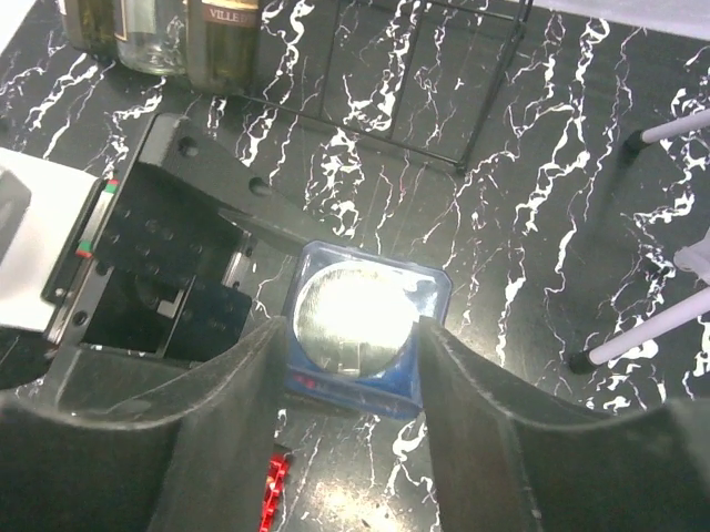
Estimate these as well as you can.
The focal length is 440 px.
**Question:** Roughly how far is point (507, 495) from point (235, 125) in the actual scene?
**Answer:** 519 mm

**Question:** Check whether the distance from the camera to point (235, 125) is below 230 mm.
**Answer:** Nope

**Question:** How far from point (473, 101) is point (208, 121)?
**Answer:** 310 mm

**Question:** Point (403, 38) is how far from the camera?
**Answer:** 521 mm

**Question:** Camera-to-point (208, 121) range?
**Answer:** 517 mm

**Question:** Report the depth value at point (507, 495).
**Answer:** 63 mm

